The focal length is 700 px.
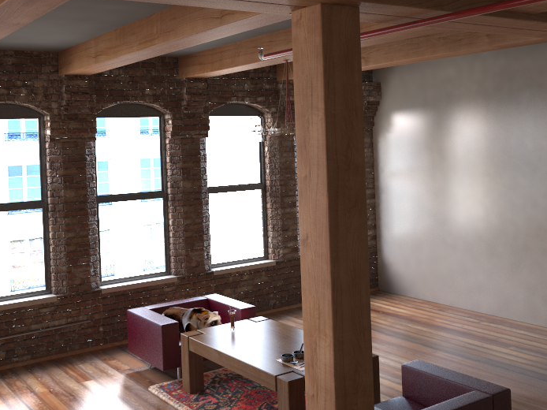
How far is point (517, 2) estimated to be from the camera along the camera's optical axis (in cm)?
375

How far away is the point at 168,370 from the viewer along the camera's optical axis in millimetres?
6907

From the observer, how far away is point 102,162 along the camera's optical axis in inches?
329

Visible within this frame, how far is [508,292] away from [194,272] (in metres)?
3.92

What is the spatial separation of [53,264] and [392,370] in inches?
153

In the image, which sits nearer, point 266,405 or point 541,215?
point 266,405

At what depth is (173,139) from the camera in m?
8.68

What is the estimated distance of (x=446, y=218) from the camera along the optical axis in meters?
9.39

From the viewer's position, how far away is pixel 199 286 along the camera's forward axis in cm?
896

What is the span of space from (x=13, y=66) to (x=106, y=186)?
175 cm

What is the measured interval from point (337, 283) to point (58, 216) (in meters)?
4.82

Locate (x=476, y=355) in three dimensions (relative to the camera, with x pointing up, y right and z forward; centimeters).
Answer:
(-156, 212, 737)

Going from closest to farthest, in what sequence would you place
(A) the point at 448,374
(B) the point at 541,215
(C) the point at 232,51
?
(A) the point at 448,374 → (C) the point at 232,51 → (B) the point at 541,215

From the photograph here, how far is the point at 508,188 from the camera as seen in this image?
335 inches

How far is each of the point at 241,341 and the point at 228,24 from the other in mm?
2918

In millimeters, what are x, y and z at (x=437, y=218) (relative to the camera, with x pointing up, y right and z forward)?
(-177, 2240, 9536)

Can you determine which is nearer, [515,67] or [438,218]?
[515,67]

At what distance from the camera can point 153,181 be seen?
8728 millimetres

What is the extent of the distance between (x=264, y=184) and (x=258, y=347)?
3.78m

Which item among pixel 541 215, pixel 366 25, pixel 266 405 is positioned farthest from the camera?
pixel 541 215

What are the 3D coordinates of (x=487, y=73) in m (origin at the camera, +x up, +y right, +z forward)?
(1.64, 2.69, 8.58)

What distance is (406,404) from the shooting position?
5.19m

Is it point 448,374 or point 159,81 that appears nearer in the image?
point 448,374
